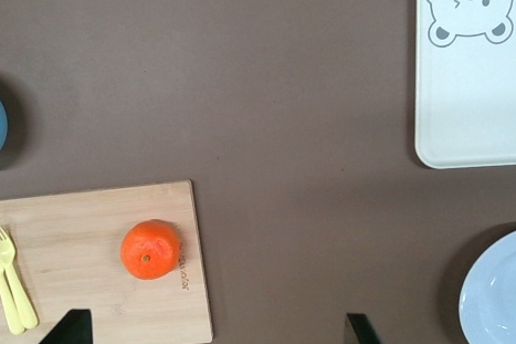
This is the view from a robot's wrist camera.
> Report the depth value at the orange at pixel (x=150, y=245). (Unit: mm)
529 millimetres
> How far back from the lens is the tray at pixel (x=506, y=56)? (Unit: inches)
21.1 inches
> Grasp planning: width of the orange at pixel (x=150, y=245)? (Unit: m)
0.071 metres
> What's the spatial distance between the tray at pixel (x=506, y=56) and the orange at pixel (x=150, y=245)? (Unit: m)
0.505 metres
